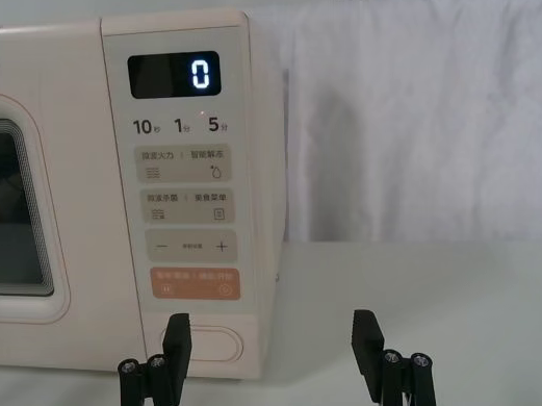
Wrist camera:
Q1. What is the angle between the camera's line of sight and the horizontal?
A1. 19°.

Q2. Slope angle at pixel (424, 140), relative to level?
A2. 89°.

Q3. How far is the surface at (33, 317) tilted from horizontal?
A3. 86°.

